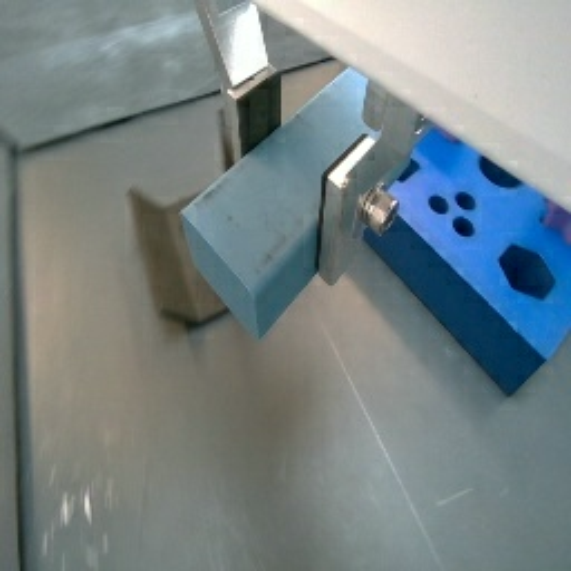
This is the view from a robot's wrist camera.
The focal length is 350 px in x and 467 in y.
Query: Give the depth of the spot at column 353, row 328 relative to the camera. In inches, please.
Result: 12.4 inches
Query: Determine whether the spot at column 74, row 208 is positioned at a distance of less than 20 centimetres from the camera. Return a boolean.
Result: false
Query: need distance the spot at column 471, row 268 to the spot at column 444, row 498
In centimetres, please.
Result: 13.6 centimetres
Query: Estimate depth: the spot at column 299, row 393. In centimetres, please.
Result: 28.7 centimetres
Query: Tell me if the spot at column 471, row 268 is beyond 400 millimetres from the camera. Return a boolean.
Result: false
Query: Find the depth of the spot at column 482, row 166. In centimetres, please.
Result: 37.3 centimetres
